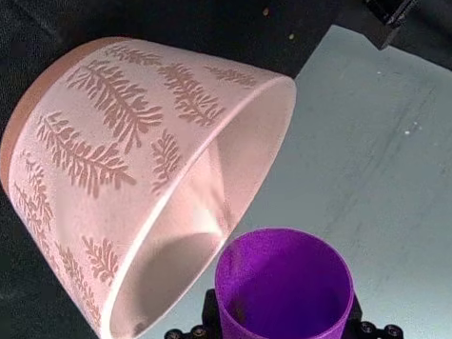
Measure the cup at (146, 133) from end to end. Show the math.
Real span ≈ 10.0 cm
Edges: (54, 271), (200, 54)
Apparent span = √((200 - 54)² + (271 - 54)²) = 262 px
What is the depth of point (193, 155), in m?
0.113
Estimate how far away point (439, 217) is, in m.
0.724
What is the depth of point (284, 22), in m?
0.351
